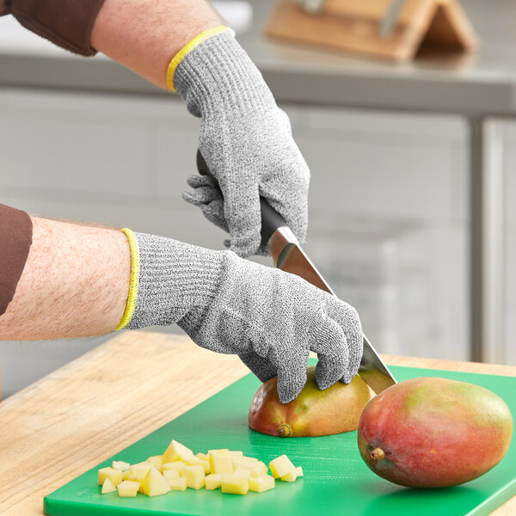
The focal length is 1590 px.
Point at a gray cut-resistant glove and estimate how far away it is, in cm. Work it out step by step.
Position in the image: (247, 312)
Edges: (140, 267), (359, 360)
Size in pixels = sqrt((359 - 140)**2 + (360 - 267)**2) = 238 px
Physical size ~ 19.0 cm
Depth = focal length * physical size / size in pixels = 1590 * 19.0 / 238 = 126.9 cm
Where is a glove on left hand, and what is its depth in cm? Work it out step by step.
Position in the image: (242, 145)
Edges: (211, 37), (266, 252)
Size in pixels = sqrt((266 - 211)**2 + (252 - 37)**2) = 222 px
Physical size ~ 20.9 cm
Depth = focal length * physical size / size in pixels = 1590 * 20.9 / 222 = 149.7 cm
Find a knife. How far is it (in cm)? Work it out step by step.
Position in the image: (310, 274)
Edges: (197, 150), (390, 386)
Size in pixels = sqrt((390 - 197)**2 + (386 - 150)**2) = 305 px
Physical size ~ 27.0 cm
Depth = focal length * physical size / size in pixels = 1590 * 27.0 / 305 = 140.8 cm
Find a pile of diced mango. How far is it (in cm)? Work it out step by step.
Position in the image: (196, 473)
Edges: (100, 476), (301, 469)
Size in pixels = sqrt((301 - 100)**2 + (476 - 469)**2) = 201 px
Physical size ~ 15.3 cm
Depth = focal length * physical size / size in pixels = 1590 * 15.3 / 201 = 121.0 cm
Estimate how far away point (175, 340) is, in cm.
162.1
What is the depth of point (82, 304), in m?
1.21
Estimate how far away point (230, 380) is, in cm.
149.6
